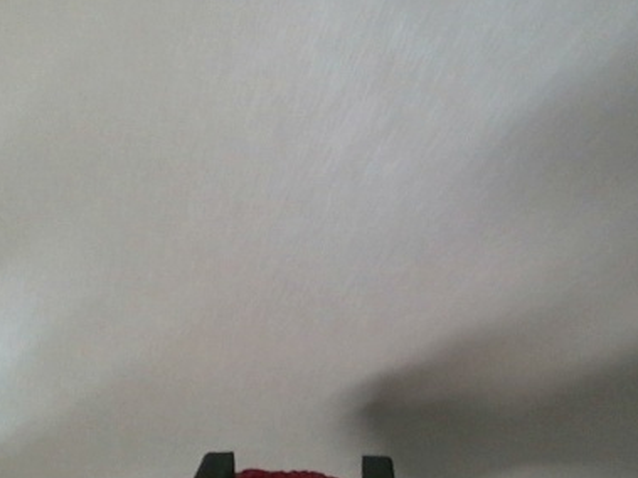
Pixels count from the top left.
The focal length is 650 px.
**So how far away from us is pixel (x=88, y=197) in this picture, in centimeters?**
From the viewpoint of this photo, pixel (x=88, y=197) is 22 centimeters away.

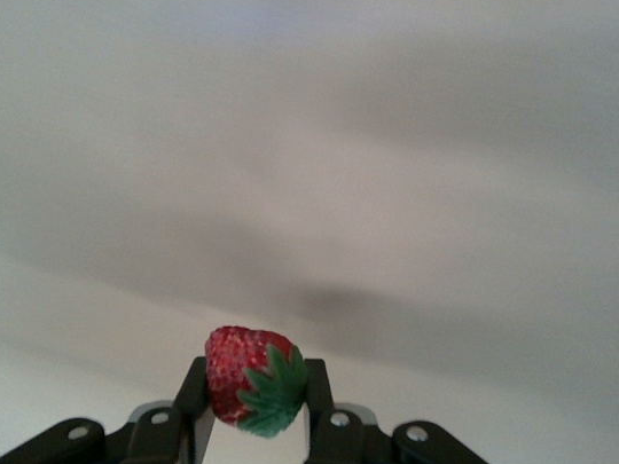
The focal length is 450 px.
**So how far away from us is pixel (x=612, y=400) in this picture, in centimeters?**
From the viewpoint of this photo, pixel (x=612, y=400) is 19 centimeters away.

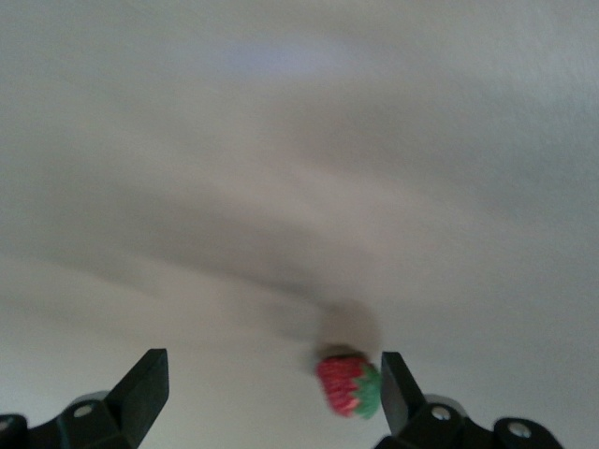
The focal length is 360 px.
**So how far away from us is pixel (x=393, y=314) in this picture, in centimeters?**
From the viewpoint of this photo, pixel (x=393, y=314) is 19 centimeters away.

